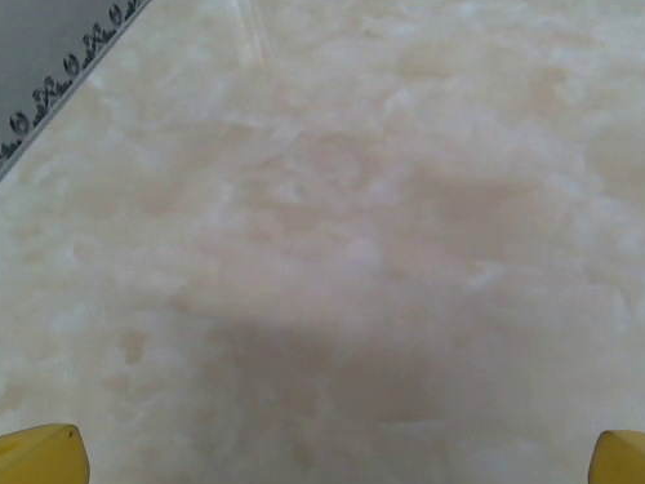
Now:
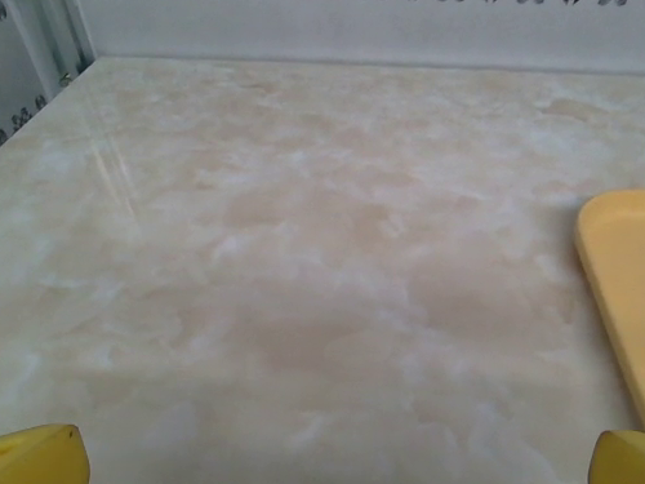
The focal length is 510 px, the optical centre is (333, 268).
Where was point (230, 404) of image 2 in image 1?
[410, 245]
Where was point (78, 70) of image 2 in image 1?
out of view
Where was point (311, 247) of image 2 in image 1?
[484, 105]
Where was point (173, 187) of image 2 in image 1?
[341, 33]
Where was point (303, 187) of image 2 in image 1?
[475, 42]
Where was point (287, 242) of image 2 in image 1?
[459, 98]
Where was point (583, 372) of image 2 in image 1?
out of view
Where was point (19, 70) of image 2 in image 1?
out of view
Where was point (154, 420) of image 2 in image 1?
[341, 250]
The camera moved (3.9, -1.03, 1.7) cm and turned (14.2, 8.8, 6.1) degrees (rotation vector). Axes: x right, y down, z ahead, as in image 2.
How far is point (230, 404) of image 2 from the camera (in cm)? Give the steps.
Match in image 1: (410, 245)
Lens distortion: small
Without the rotation = (410, 245) rotated by (-14.2, -8.8, -6.1) degrees = (335, 368)
Shift in x = 335 - 230 = 105 px
Pixels from centre = 335 - 333 = 2 px
Depth = (focal length * move right - pixels from centre * move ahead) / shift = (510 * 3.9 - 2 * 1.7) / 105 = (1989 - 3.4) / 105 = 1985.6 / 105 = 18.9 cm
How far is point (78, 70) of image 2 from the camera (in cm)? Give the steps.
Match in image 1: out of view, so can't triangulate
Depth ≈ 45.3 cm
